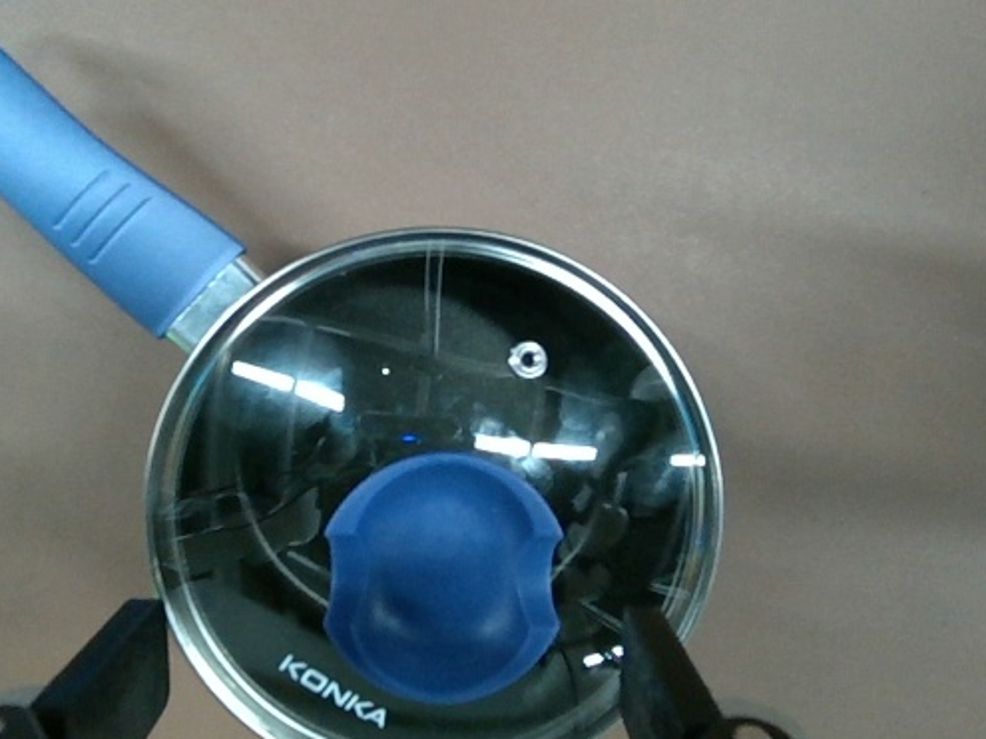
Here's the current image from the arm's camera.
Along the gripper's forward direction, how far do the fingertips have left to the blue handle at (x=144, y=246) in cm? Answer in a sentence.
Answer:
That'd be 6.1 cm.
How far is the blue handle at (x=144, y=246) laterally from where the fingertips are in cm? Answer in a sentence.
Answer:
It comes to 7.5 cm to the left.
